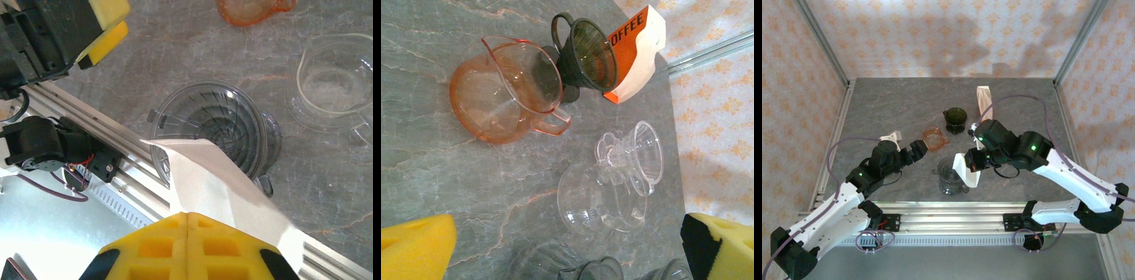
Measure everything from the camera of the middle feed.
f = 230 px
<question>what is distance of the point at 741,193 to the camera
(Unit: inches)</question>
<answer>That's 25.3 in.</answer>
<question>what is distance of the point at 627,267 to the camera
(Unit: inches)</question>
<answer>That's 16.3 in.</answer>
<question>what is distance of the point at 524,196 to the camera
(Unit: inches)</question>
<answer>That's 11.3 in.</answer>
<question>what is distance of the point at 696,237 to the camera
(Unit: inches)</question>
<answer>That's 3.3 in.</answer>
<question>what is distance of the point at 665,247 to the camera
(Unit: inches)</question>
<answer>That's 21.2 in.</answer>
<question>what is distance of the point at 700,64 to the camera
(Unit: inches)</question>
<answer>That's 31.6 in.</answer>
